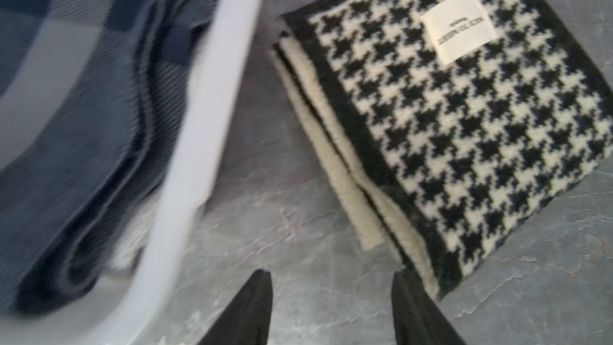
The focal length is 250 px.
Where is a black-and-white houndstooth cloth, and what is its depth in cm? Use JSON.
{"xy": [454, 110], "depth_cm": 17.4}
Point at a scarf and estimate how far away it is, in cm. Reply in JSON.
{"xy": [45, 78], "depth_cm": 14.0}
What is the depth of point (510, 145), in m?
0.171
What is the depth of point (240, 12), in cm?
11.0
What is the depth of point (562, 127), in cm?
17.6
